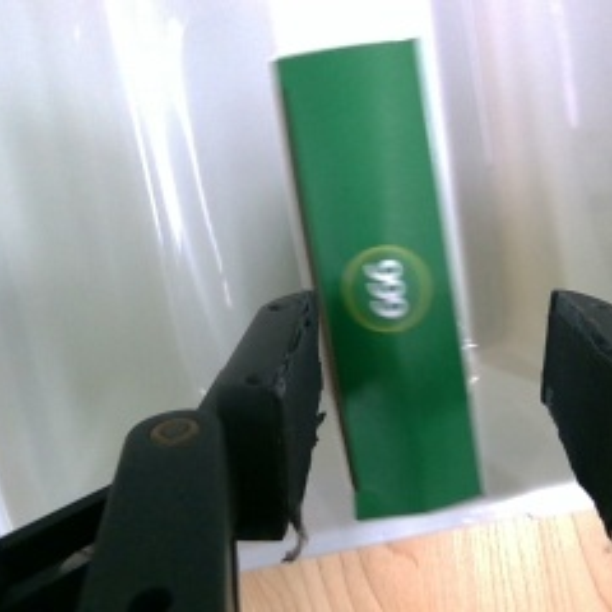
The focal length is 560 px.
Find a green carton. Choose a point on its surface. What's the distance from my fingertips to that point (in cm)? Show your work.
Where the fingertips would meet: at (432, 337), depth ≈ 11.2 cm
Green carton: at (350, 87), depth ≈ 11.0 cm
Forward = object depth - fingertip depth = 11.0 - 11.2 = -0.2 cm
Right of the fingertips ≈ -1.6 cm
Down from the fingertips ≈ -5.0 cm
Total distance = √(forward² + right² + down²) = √((-0.2)² + (-1.6)² + (-5.0)²) = 5.3 cm
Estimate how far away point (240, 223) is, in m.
0.242
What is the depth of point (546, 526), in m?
0.270
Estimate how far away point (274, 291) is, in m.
0.246
